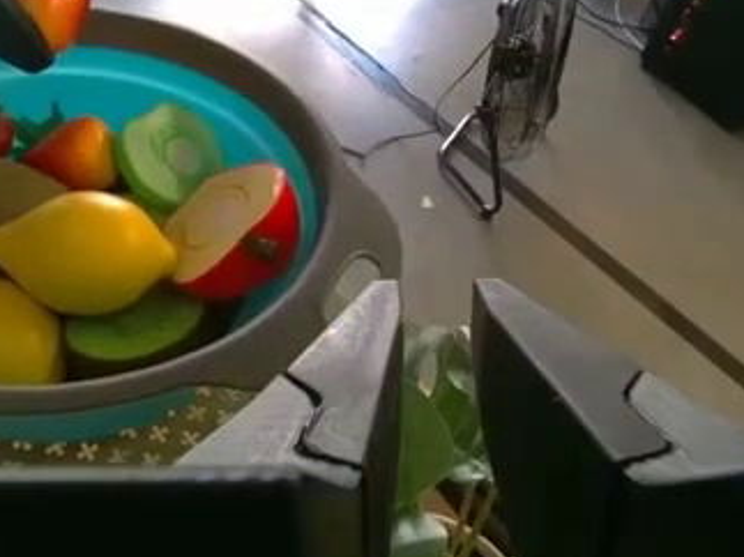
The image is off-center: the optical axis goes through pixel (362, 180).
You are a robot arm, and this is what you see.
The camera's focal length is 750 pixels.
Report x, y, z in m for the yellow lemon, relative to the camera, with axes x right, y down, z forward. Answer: (-0.094, 0.025, 0.250)
